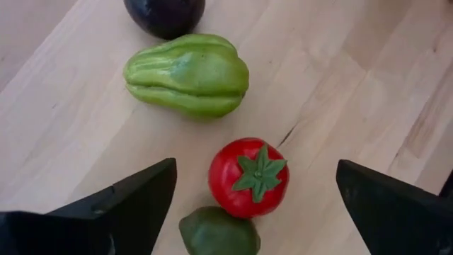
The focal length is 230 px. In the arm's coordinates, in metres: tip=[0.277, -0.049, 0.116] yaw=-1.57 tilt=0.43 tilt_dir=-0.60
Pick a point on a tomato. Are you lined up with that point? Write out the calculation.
Tomato: pixel (248, 177)
Where the gripper would land: (215, 153)
Gap right in the picture ~ 0.020 m
Gap up in the picture ~ -0.016 m
Picture right, in the arm's axes = (cos(yaw), sin(yaw)) = (cos(-1.57), sin(-1.57)) = (0.001, -1.000)
Picture up, in the arm's axes = (-sin(yaw), cos(yaw)) = (1.000, 0.001)
Move = gap right * picture right + gap up * picture up = 0.020 * (0.001, -1.000) + (-0.016) * (1.000, 0.001) = (-0.016, -0.020) m
New position = tip + move = (0.277, -0.049) + (-0.016, -0.020) = (0.261, -0.069) m
Distance to move = sqrt((-0.016)**2 + (-0.020)**2) = 0.026 m
Lined up (within 0.02 m)? 0.026 >= 0.02, so no
